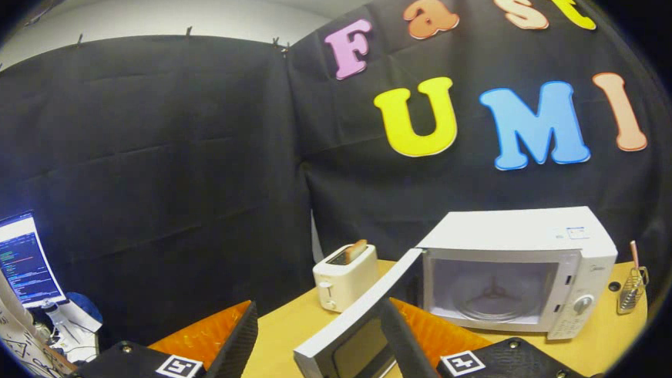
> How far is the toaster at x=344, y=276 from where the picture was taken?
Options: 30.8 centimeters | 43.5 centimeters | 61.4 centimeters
61.4 centimeters
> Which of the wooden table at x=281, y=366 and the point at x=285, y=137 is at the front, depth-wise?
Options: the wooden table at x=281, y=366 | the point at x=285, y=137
the wooden table at x=281, y=366
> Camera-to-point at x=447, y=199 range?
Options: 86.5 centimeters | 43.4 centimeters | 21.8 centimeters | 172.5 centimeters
86.5 centimeters
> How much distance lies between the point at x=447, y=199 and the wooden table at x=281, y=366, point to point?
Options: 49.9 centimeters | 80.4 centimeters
80.4 centimeters
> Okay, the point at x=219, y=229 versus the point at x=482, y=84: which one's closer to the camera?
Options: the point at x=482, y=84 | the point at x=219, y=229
the point at x=482, y=84
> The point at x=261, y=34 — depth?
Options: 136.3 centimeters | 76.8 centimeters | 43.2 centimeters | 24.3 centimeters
136.3 centimeters
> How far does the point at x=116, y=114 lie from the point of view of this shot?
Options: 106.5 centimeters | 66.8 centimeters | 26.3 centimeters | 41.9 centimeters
66.8 centimeters
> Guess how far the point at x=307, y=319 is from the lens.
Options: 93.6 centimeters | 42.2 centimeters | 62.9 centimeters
62.9 centimeters
